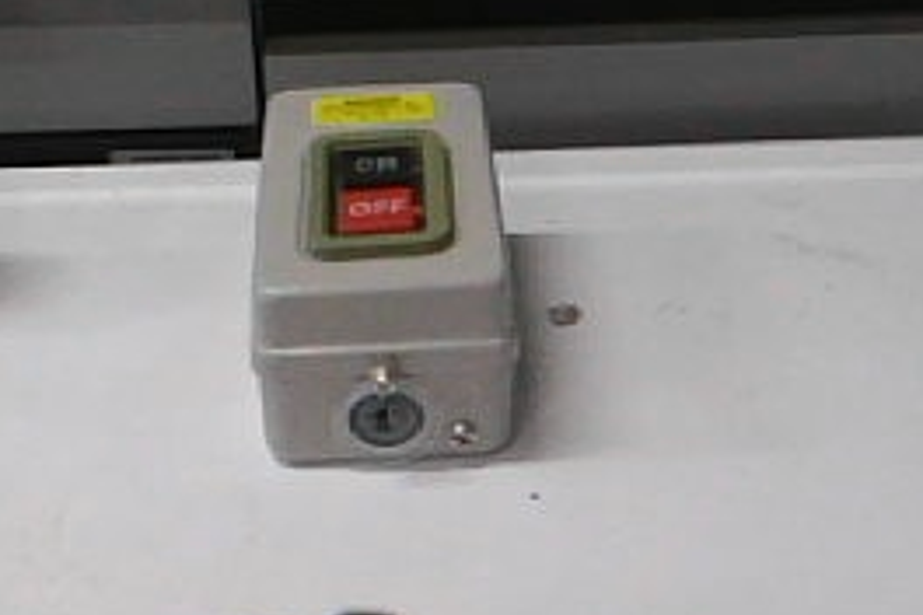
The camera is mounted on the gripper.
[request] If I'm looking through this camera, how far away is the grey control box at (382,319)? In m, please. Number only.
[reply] 0.37
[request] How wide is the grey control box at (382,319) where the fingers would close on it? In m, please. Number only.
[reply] 0.06
